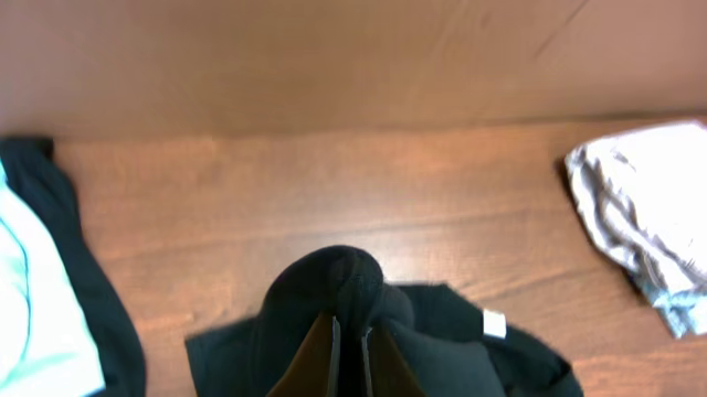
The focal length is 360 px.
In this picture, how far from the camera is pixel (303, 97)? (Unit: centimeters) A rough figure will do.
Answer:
Depth: 47 cm.
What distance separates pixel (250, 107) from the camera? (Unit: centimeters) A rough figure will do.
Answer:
Depth: 47 cm.
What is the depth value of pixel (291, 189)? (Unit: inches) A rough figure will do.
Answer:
Maybe 20 in.
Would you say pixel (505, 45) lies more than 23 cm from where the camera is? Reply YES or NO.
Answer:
YES
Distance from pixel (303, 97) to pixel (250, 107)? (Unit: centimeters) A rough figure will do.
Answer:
I get 7 cm.
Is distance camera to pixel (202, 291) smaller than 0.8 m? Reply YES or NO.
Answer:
YES
